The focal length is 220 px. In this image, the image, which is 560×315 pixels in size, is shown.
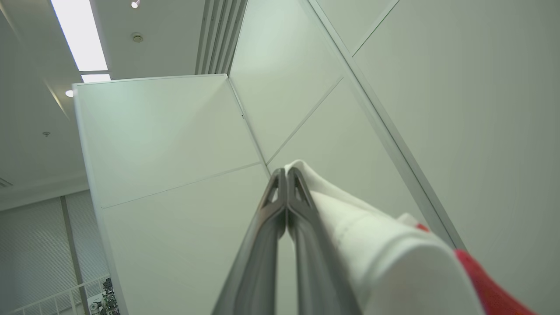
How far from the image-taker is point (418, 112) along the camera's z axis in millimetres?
601

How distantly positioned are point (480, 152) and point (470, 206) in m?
0.151

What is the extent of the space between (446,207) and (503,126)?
0.258m

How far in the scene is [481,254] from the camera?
561 mm

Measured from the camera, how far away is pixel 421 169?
24.83 inches

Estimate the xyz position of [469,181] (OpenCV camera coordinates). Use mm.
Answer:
(490, 64, 539)

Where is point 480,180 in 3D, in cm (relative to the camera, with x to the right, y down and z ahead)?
(50.2, 6.0, 51.9)

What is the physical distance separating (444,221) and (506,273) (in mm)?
181

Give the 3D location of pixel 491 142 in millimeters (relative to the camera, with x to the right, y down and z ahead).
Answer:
(493, -32, 482)

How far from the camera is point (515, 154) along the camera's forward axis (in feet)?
1.479

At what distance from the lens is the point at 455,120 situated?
532mm

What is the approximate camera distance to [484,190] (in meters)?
0.516

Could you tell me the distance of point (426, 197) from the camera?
630 millimetres

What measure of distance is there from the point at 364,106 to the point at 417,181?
28.9 cm

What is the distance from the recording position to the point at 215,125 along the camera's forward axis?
1.240m

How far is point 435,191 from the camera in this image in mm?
613
